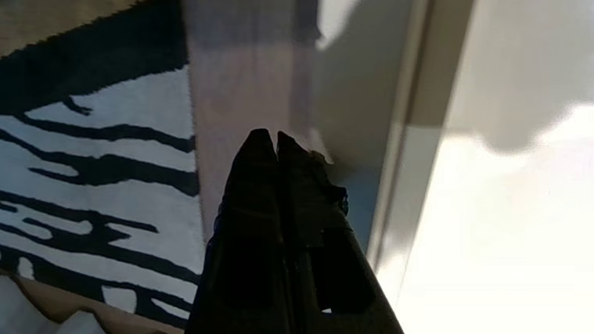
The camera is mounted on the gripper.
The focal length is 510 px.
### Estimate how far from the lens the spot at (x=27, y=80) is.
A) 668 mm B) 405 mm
A

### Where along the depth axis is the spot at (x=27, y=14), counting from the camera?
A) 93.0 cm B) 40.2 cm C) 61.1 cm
C

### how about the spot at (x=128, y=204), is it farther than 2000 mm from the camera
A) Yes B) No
B

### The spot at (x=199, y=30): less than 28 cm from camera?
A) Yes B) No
B

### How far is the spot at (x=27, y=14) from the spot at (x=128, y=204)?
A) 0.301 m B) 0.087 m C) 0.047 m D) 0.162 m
A

